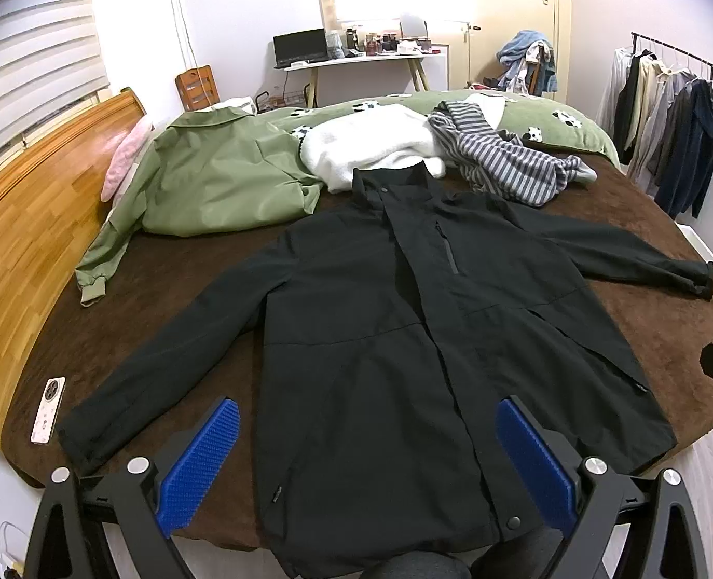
Prompt: the depth at the spot at <178, 355>? I need it in centimeters. Just the number.
Response: 44.2

Prompt: Along the viewing direction, how far away is the spot at <416, 77>? I need it in centimeters. Just the number.
Response: 189.5

Prompt: Would the spot at <488, 505> be farther from the viewpoint than the spot at <466, 414>?
Response: no

Prompt: What's the distance to the spot at <220, 111> from the camera position? I need it in centimeters. Just the number.
Response: 75.9

Prompt: depth check: the spot at <416, 63> vs the spot at <253, 234>, which is farther
Response: spot at <416, 63>

Prompt: Estimate the true distance between the spot at <220, 111> and the spot at <488, 505>. I need it in centimeters. Just the number.
Response: 104.5

